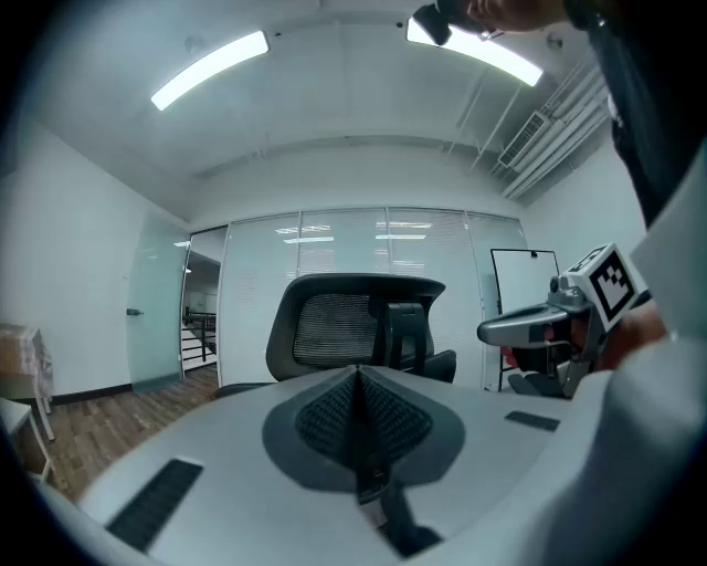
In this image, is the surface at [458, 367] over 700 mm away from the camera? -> yes
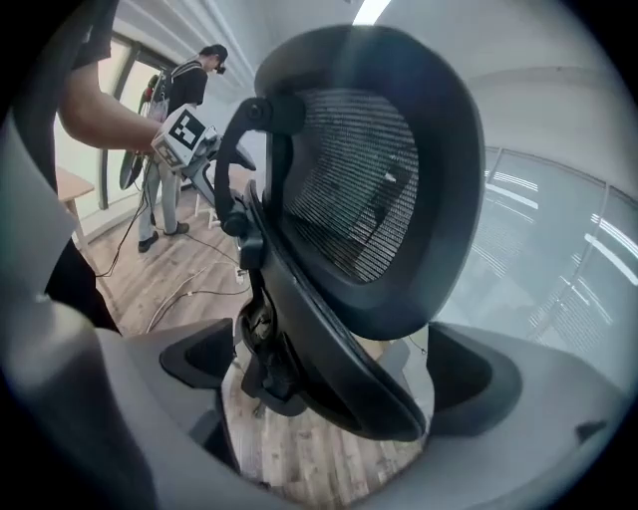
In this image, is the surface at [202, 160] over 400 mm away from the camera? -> no
